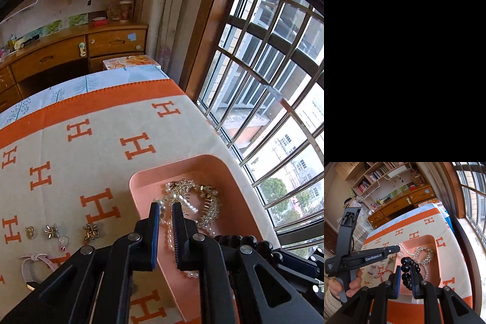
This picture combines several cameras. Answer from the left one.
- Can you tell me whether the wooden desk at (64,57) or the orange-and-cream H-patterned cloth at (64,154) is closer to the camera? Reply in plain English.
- Of the wooden desk at (64,57) and the orange-and-cream H-patterned cloth at (64,154), the one in front from the camera's view is the orange-and-cream H-patterned cloth.
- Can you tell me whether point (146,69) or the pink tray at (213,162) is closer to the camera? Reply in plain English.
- Of point (146,69) and the pink tray at (213,162), the one in front from the camera's view is the pink tray at (213,162).
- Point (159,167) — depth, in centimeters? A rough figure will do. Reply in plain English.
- The camera is separated from point (159,167) by 18 cm.
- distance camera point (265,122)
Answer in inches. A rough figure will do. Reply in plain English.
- The range from the camera to point (265,122) is 57 in.
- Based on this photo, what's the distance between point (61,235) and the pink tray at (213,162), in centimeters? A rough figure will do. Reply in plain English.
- The segment joining point (61,235) and the pink tray at (213,162) has a length of 23 cm.
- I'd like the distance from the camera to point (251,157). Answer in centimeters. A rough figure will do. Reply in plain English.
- The camera is separated from point (251,157) by 60 cm.
